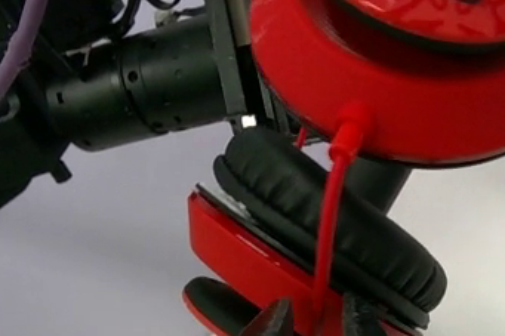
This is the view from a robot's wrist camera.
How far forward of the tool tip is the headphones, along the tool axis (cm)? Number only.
2.6
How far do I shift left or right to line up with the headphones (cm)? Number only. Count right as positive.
2.1
